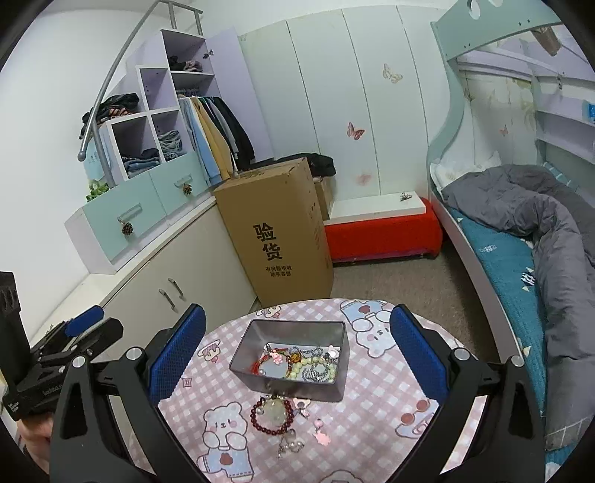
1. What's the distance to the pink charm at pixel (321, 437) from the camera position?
0.201 m
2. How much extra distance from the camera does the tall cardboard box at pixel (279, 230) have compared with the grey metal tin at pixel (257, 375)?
0.884 m
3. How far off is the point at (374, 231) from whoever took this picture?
1.381 m
